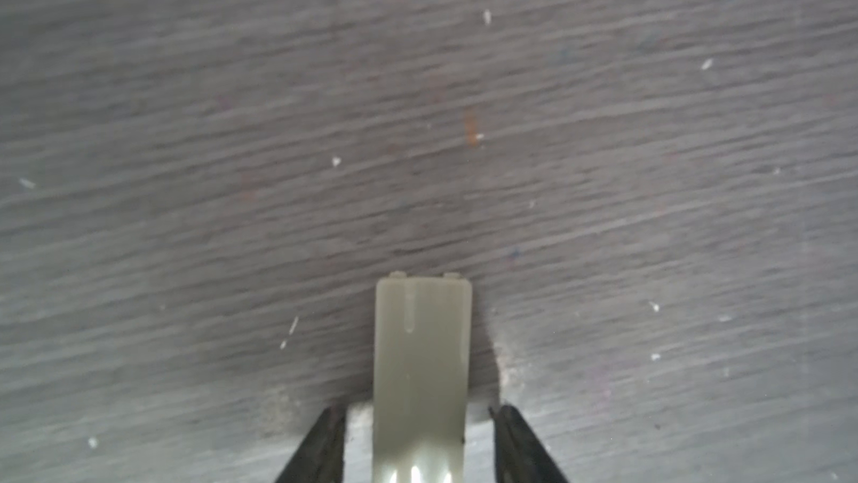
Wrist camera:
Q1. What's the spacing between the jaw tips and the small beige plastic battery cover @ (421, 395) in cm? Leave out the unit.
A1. 1.5

